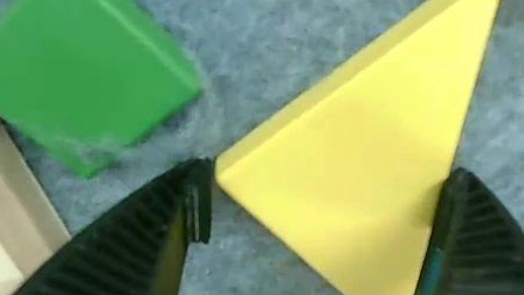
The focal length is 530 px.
To shift a zoomed-in viewing window from the green square near x=74, y=63 over to the yellow triangle near x=372, y=179, would the window move left or right? right
If this photo were rotated 90 degrees clockwise, would the green square near x=74, y=63 end up below or above the yellow triangle near x=372, y=179? above
